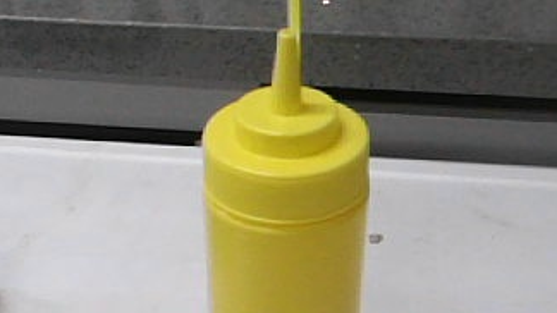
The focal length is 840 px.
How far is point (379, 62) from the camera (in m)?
0.549
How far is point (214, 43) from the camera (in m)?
0.568
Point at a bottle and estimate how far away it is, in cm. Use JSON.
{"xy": [287, 148], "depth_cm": 29.4}
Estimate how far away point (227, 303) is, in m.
0.326
